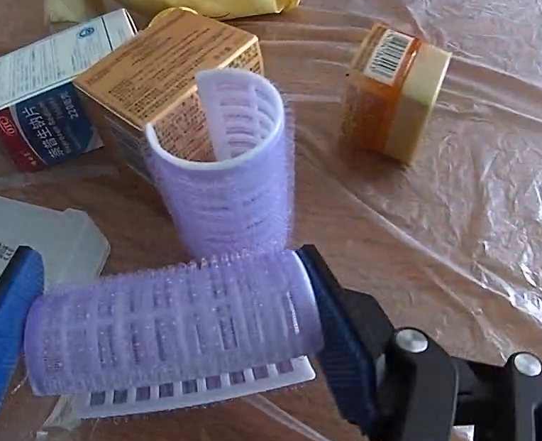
<question>The purple hair roller at pixel (172, 327) is how far from the jar at pixel (395, 104)? (Unit: centimetres)</question>
<answer>It's about 11 cm.</answer>
<question>How much distance separates the camera from the jar at pixel (395, 104)? (Unit: centimetres)</question>
<answer>Roughly 16 cm from the viewpoint.</answer>
<question>Now find how far the bench at pixel (509, 238) is from the spot at (469, 371). (Unit: centimetres)</question>
<answer>11 cm</answer>
<question>depth from camera for the bench at pixel (509, 238)
(Unit: centimetres)</question>
<answer>About 16 cm.</answer>
<question>Estimate the real-world distance between the spot at (505, 37) and the spot at (328, 112). (Unit: centimetres)</question>
<answer>Around 14 cm.</answer>
<question>Find out if the purple hair roller at pixel (172, 327) is farther than 4 cm from the camera</question>
<answer>yes</answer>
<question>Estimate the distance from the camera to the spot at (261, 314). (Unit: centimetres)</question>
<answer>It's 9 cm away.</answer>
